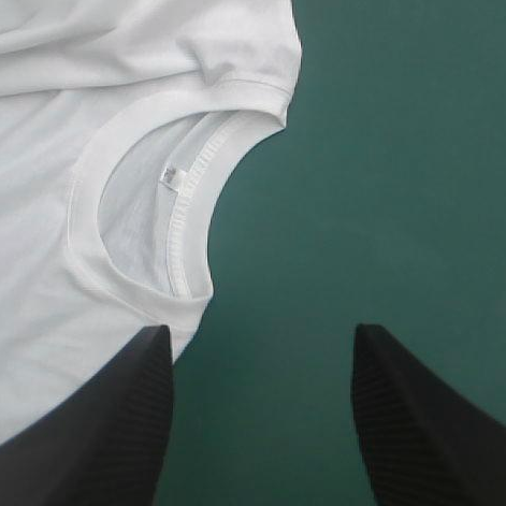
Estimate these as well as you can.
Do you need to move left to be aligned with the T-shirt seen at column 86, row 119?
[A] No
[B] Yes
[B] Yes

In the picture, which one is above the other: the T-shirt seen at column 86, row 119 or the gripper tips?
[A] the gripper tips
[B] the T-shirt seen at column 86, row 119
[B] the T-shirt seen at column 86, row 119

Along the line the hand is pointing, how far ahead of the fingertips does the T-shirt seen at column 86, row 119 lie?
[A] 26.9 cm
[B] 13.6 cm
[A] 26.9 cm

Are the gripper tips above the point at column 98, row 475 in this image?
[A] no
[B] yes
[B] yes

